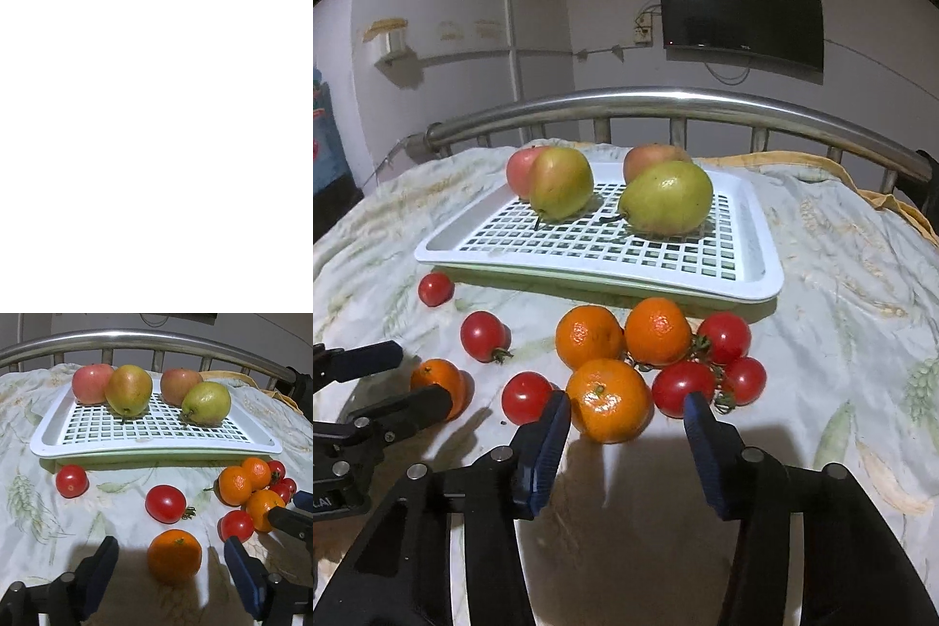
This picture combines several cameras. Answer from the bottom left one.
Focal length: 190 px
How far does the white grid tray @ 154,449 lie from the point of view of this shot? Tell me briefly. -> 175 millimetres.
gripper aperture needed for the lone orange @ 175,556? Tell me briefly. -> 36 millimetres or so.
Which lies at a shorter distance from the camera: the lone orange @ 175,556 or the steel bed rail @ 123,338? Tell me briefly. -> The lone orange is nearer.
